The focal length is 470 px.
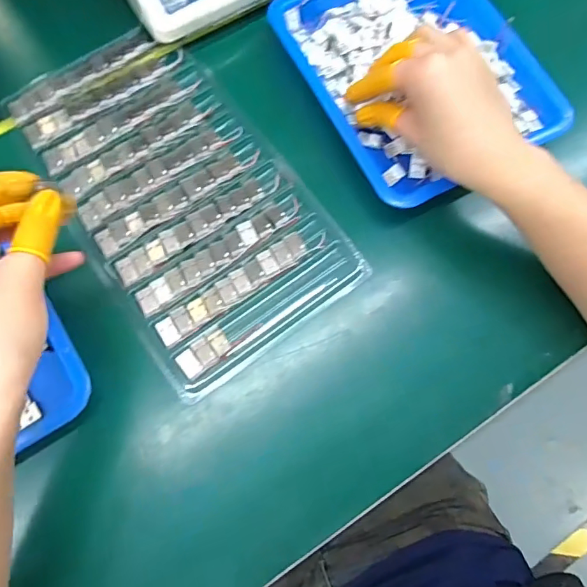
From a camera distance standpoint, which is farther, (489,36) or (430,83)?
(489,36)

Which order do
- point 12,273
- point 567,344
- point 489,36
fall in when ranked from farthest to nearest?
point 489,36, point 567,344, point 12,273

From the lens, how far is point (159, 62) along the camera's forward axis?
391mm

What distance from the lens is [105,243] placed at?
1.137 feet

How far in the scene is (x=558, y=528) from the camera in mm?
1009

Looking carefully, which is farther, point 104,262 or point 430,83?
point 104,262

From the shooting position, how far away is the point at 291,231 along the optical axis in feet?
1.154

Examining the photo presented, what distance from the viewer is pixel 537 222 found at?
0.963 ft

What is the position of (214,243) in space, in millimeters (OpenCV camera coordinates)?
(-59, -37, 347)

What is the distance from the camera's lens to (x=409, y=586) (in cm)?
39.4

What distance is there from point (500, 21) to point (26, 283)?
403 mm

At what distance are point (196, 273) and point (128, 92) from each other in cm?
16.9

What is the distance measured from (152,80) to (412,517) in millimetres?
454

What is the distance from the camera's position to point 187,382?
0.323 m

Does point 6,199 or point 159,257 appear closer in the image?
point 6,199

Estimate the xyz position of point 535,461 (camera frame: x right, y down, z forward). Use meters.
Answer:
(0.545, 0.377, 1.051)

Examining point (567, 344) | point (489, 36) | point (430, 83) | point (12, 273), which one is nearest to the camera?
point (12, 273)

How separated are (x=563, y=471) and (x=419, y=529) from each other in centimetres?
77.1

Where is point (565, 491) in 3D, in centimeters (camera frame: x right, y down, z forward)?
(58.3, 42.5, 100.2)

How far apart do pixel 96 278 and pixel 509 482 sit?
3.560 feet

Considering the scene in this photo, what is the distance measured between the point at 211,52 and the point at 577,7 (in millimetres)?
513

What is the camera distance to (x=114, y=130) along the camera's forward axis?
371mm

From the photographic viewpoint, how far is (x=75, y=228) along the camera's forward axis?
34.7 cm
